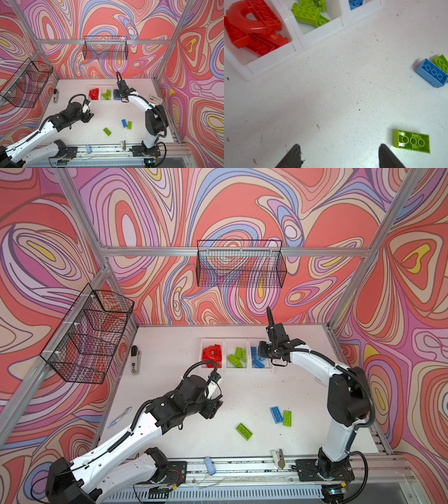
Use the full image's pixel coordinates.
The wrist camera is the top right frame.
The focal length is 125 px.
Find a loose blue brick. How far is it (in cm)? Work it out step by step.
Pixel: (431, 73)
Edges: (419, 64), (445, 83)
Span in the image = √((445 − 419)² + (83 − 64)²) = 32 px
Actual span ≈ 7.1 cm
Depth = focal length × actual span ÷ span in the image = 125 × 7.1 ÷ 32 = 27.7 cm
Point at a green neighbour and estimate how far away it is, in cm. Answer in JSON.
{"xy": [446, 67], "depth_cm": 31.0}
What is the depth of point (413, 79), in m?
0.304
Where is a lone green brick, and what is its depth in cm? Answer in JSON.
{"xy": [411, 141], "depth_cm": 24.7}
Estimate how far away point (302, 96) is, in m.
0.268
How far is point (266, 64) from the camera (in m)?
0.244
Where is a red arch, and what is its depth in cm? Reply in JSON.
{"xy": [243, 19], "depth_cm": 24.4}
